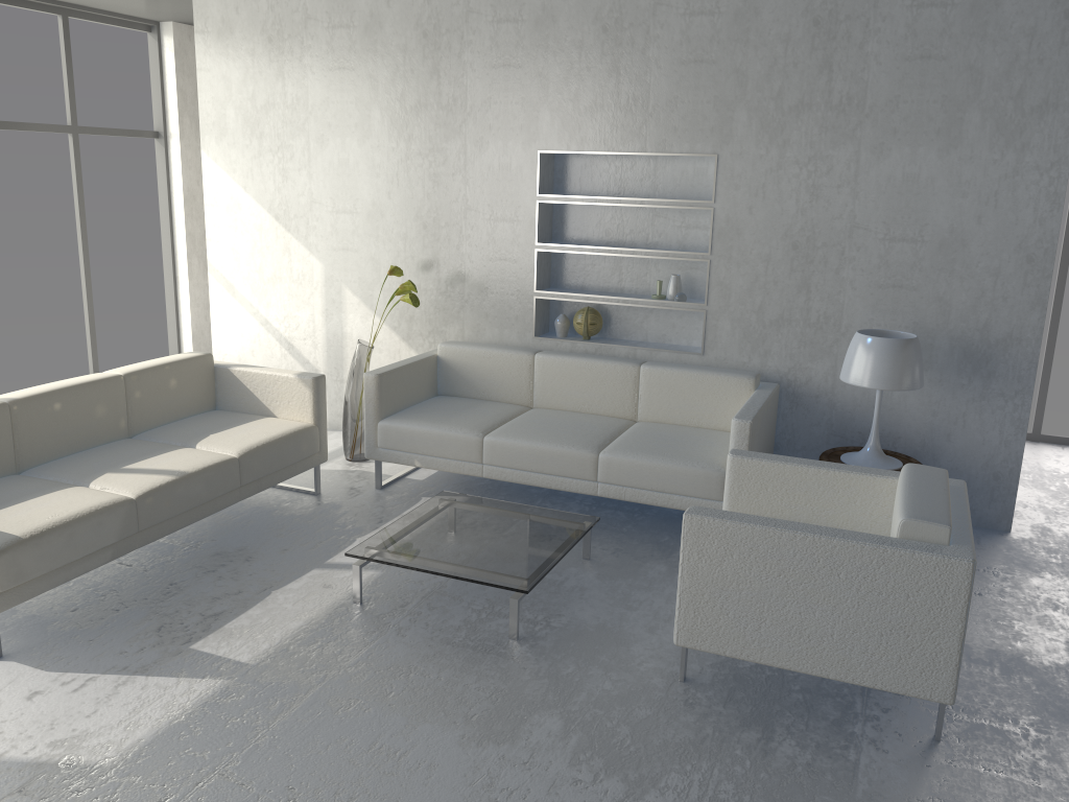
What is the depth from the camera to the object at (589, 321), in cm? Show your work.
Edges: (577, 310), (599, 333)
Real span across the line of sight ≈ 16.7 cm
Span in pixels = sqrt((599 - 577)^2 + (333 - 310)^2) = 32 px
Focal length ≈ 930 px
Depth = focal length * real span / span in pixels = 930 * 16.7 / 32 = 485.3 cm
